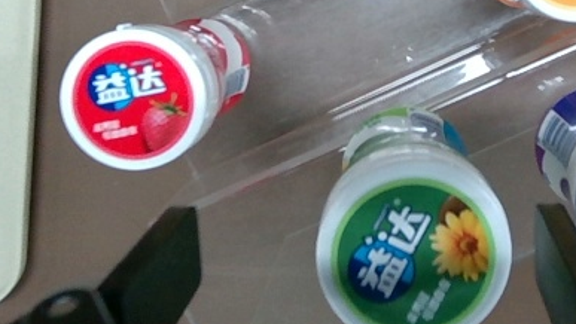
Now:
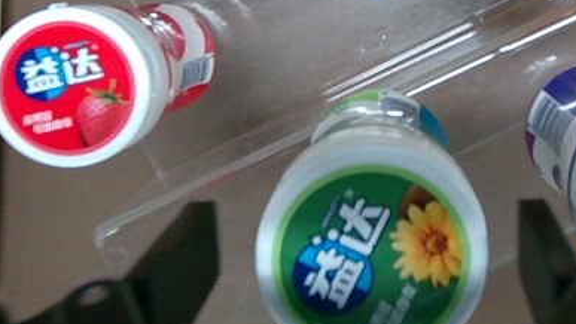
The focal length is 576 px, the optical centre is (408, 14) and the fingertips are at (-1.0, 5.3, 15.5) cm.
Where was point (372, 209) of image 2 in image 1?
[415, 215]
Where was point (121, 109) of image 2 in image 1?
[180, 119]
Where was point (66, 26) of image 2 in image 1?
[133, 45]
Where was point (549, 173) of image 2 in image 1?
[557, 184]
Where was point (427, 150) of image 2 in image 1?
[462, 167]
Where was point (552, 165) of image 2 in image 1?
[560, 177]
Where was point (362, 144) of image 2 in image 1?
[406, 161]
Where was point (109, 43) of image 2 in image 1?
[171, 62]
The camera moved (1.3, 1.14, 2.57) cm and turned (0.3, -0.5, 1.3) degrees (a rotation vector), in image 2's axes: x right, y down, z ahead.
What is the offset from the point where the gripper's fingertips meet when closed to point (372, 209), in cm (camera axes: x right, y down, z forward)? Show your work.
In image 1: (415, 215)
Lens distortion: small
Corrected for the turn = (415, 215) rotated by (-0.3, 0.5, -1.3) degrees = (425, 218)
Parallax in x = 425 − 372 = 53 px
Pixels from centre = 425 − 408 = 17 px
Depth = (focal length × move right − pixels from centre × move ahead) / parallax = (576 × 1.3 − 17 × 2.57) / 53 = (748.8 − 43.69) / 53 = 705.11 / 53 = 13.3 cm
Right of the camera = (x − centre x) × depth / focal length = (372 − 408) × 13.3 / 576 = -0.8 cm
Down from the camera = (y − centre y) × depth / focal length = (209 − 14) × 13.3 / 576 = 4.5 cm
From the fingertips = (right, down, depth) − fingertips = (-0.8, 4.5, 13.3) − (-1.0, 5.3, 15.5) = (0.2, -0.8, -2.2) cm
Between the fingers? maybe
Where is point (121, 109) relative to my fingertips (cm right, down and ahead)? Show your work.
In image 1: (180, 119)
Lens distortion: small
Corrected for the turn = (180, 119) rotated by (-0.3, 0.5, -1.3) degrees = (188, 127)
Parallax in x = 188 − 121 = 67 px
Pixels from centre = 188 − 408 = -220 px
Depth = (focal length × move right − pixels from centre × move ahead) / parallax = (576 × 1.3 − (-220) × 2.57) / 67 = (748.8 − (-565.4)) / 67 = 1314.2 / 67 = 19.6 cm
Right of the camera ≈ -9.9 cm
Down from the camera ≈ 3.3 cm
From the fingertips = (right, down, depth) − fingertips = (-9.9, 3.3, 19.6) − (-1.0, 5.3, 15.5) = (-8.9, -2.0, 4.1) cm
Between the fingers? no
